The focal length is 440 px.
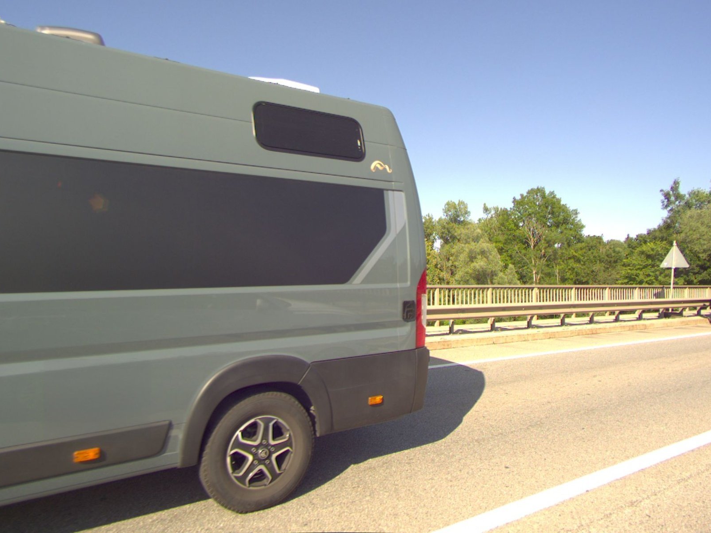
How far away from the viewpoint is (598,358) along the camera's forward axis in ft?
25.6

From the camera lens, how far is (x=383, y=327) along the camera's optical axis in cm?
314

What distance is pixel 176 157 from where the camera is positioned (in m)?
2.46

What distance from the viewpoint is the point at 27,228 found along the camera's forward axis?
208cm

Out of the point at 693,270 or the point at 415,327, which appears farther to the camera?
the point at 693,270

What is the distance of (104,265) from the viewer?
7.28 ft

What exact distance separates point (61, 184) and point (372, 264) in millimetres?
1901

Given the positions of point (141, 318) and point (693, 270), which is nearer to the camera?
point (141, 318)

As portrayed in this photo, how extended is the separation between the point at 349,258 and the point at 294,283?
47cm

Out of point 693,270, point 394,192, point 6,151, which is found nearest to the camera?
point 6,151

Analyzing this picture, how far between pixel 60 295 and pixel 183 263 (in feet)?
1.97

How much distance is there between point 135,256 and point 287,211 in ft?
3.06

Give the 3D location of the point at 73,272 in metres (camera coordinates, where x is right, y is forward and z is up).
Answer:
(-1.41, 2.15, -0.03)

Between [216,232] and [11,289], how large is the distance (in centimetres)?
100

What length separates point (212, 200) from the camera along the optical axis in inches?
102

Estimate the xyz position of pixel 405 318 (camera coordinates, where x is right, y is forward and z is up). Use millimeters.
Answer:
(368, 3231, -370)

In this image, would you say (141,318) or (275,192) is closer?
(141,318)

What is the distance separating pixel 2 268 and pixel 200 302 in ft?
3.02

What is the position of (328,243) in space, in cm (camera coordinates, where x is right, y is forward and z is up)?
(-18, 290, 15)

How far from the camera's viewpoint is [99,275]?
87.1 inches

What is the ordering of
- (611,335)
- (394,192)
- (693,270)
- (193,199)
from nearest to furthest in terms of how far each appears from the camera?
1. (193,199)
2. (394,192)
3. (611,335)
4. (693,270)

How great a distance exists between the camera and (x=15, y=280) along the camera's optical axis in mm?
2034

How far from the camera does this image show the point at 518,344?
905 centimetres
